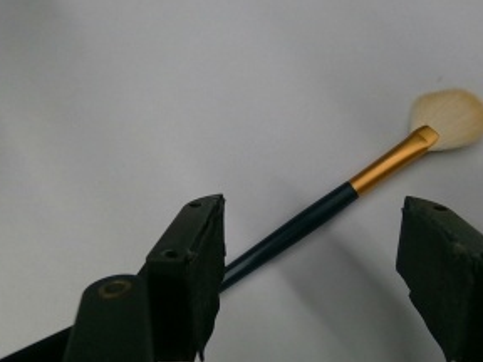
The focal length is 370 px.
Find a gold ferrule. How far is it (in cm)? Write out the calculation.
Pixel: (413, 146)
Opposite edges: (355, 190), (434, 130)
Size in pixels = sqrt((434 - 355)**2 + (190 - 130)**2) = 99 px
Actual size ~ 3.5 cm
Depth = focal length * actual size / size in pixels = 370 * 3.5 / 99 = 13.1 cm
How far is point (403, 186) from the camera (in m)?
0.13
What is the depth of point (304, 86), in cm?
15.0
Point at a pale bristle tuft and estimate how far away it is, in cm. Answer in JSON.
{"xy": [450, 109], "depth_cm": 13.0}
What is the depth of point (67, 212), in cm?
15.5
